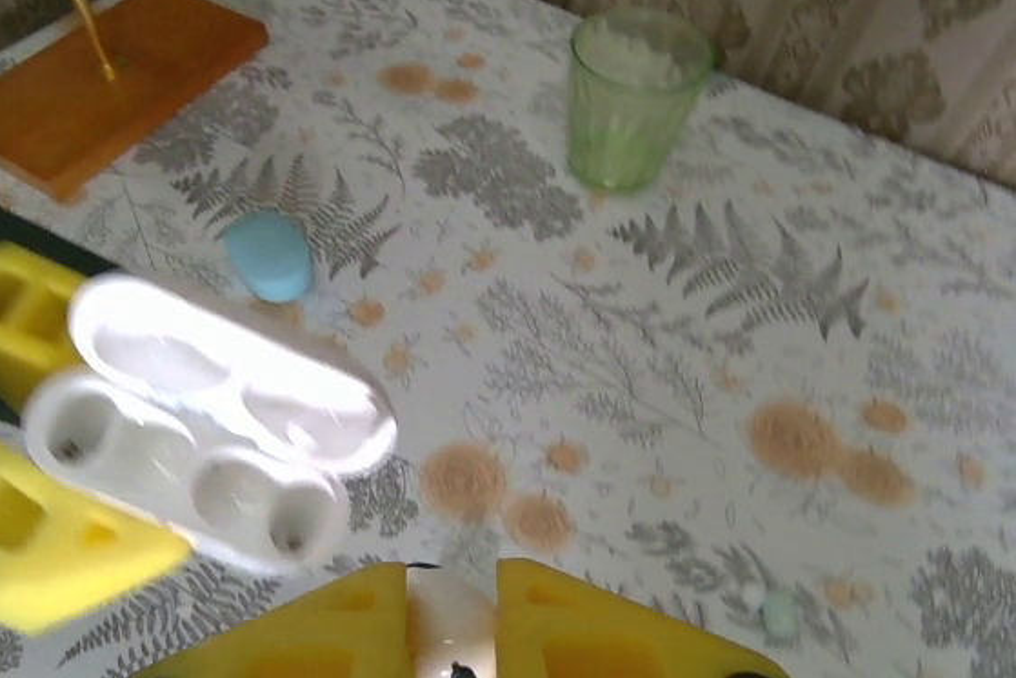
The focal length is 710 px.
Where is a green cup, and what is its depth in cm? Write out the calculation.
Pixel: (642, 60)
Opposite edges: (629, 192), (646, 9)
Apparent size = √((646 − 629)² + (192 − 9)²) = 184 px
True size ≈ 11.1 cm
Depth = focal length × true size ÷ apparent size = 710 × 11.1 ÷ 184 = 42.8 cm
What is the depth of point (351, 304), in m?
0.417
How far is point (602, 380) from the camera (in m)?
0.388
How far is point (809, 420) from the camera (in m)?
0.375
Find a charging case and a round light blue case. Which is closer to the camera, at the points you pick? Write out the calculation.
Charging case: at (209, 420), depth ≈ 13.0 cm
Round light blue case: at (266, 242), depth ≈ 40.7 cm
Comparison: 13.0 < 40.7
Closer: charging case
